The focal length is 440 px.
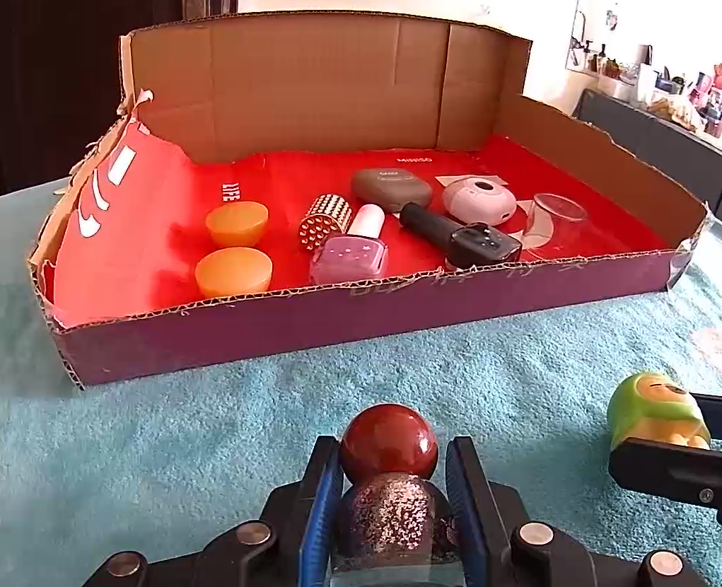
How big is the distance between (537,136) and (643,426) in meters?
0.318

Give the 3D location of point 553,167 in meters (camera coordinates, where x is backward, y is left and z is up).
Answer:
(-0.350, -0.168, 0.115)

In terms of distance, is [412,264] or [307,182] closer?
[412,264]

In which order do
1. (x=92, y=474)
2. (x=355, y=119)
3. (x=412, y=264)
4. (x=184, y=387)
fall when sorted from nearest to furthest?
(x=92, y=474) → (x=184, y=387) → (x=412, y=264) → (x=355, y=119)

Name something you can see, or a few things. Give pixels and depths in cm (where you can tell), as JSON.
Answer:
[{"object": "clear glass", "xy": [551, 221]}, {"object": "nail polish bottle", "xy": [392, 510], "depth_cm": 8.5}, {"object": "pink polish bottle", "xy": [353, 249], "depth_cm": 21.5}, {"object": "red ball cap", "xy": [389, 450], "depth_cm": 10.2}, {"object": "watch", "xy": [460, 235], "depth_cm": 23.6}, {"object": "box", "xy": [368, 320], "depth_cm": 18.0}]

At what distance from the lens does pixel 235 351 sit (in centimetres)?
17.2

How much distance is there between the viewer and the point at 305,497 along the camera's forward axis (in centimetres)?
8.7

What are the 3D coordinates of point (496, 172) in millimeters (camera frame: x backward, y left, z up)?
(-394, -127, 118)

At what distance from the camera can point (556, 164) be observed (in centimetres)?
34.8

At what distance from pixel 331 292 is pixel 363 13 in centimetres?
29.6

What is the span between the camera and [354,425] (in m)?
0.109

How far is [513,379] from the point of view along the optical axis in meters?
0.180

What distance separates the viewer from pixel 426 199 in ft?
0.972

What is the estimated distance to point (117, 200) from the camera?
0.236 metres

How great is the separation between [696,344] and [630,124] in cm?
120.0

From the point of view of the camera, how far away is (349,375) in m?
0.178

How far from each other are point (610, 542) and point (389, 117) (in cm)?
38.0

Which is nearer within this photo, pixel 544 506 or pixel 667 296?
pixel 544 506
